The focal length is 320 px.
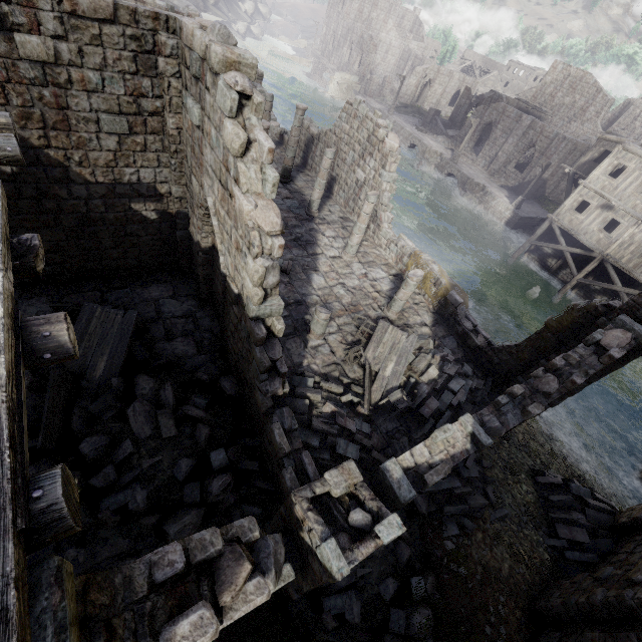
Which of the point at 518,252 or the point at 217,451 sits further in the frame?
the point at 518,252

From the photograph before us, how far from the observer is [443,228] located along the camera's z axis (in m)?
29.9

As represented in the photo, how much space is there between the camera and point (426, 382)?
10.8 metres

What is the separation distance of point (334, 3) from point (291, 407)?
285 feet

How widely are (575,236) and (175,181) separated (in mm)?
27969

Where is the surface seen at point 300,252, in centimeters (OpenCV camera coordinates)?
(-93, -311, 1454)

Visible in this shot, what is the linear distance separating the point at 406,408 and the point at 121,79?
452 inches

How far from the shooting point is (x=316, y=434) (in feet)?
26.5

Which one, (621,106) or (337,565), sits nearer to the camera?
(337,565)

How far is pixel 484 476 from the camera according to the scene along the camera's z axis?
10.5 metres

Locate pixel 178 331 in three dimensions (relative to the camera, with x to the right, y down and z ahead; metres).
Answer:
(-4.35, 0.32, 9.77)

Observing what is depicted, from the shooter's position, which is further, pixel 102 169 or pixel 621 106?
pixel 621 106

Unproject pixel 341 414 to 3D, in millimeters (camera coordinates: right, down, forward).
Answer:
(554, 2525, 8641)

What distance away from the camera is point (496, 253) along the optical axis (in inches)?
1149

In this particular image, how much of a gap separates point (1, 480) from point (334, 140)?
65.9 ft

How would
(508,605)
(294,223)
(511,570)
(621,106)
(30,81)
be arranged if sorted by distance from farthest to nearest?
(621,106) > (294,223) > (511,570) > (508,605) > (30,81)

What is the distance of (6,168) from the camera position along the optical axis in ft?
24.0

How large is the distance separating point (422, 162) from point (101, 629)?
46.3 meters

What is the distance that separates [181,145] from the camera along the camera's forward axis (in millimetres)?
8414

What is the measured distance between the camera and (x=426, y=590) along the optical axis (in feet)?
23.2

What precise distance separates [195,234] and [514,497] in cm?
1309

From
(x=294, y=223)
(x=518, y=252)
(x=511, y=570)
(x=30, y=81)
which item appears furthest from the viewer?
(x=518, y=252)

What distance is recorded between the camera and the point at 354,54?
189 feet
